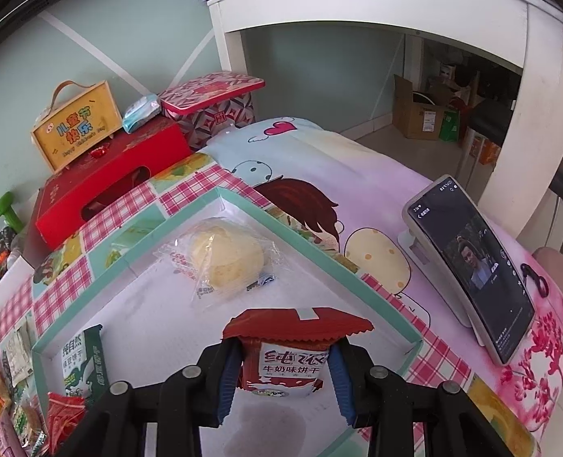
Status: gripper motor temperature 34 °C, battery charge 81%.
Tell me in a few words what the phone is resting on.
A stand on the table

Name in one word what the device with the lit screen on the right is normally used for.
Communication

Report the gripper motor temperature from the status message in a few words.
34 °C

How far back from the lens is the bun at (225, 257)?
172 millimeters.

Distance of the green pack at (83, 363) from the lens?
136 millimeters.

Check which of the red milk biscuit pack at (290, 363) and the phone at (477, 274) is farther from the camera.
The phone.

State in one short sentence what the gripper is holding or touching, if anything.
The gripper is holding a red snack packet with a white label.

